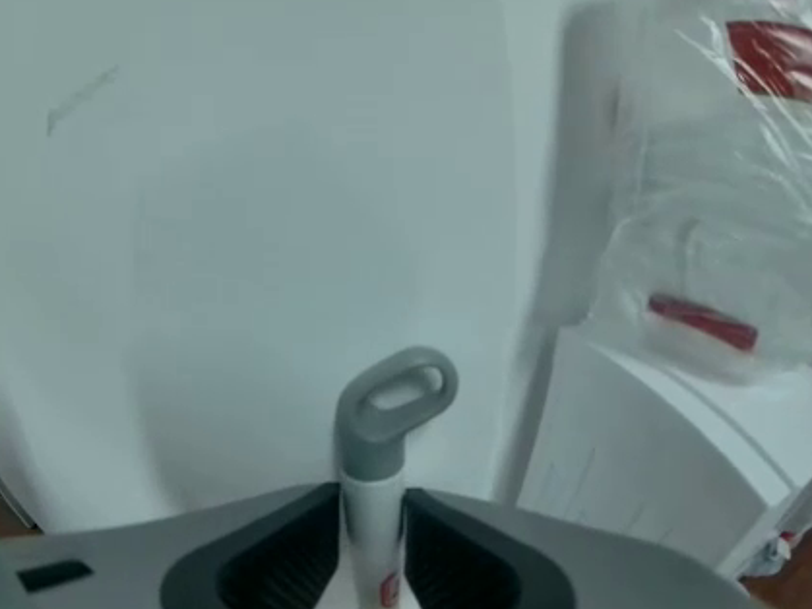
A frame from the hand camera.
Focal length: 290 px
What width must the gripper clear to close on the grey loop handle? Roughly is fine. 1 in
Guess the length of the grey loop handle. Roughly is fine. 2 in
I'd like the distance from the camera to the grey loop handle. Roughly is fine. 3 in
